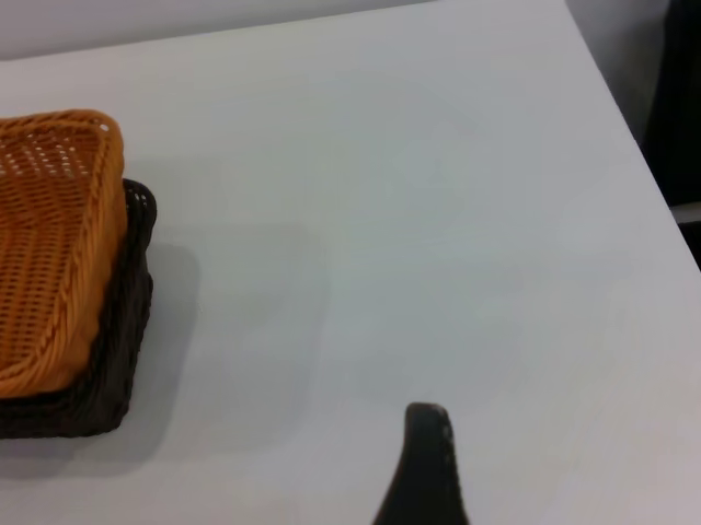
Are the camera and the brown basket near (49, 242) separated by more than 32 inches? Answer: No
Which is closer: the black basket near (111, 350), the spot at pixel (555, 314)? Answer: The black basket near (111, 350)
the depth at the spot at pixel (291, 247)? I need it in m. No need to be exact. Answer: Approximately 0.57 meters
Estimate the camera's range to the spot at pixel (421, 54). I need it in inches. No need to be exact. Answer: Approximately 27 inches
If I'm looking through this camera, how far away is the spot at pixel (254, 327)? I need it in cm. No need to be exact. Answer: Approximately 54 centimeters
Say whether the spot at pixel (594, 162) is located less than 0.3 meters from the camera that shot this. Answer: No
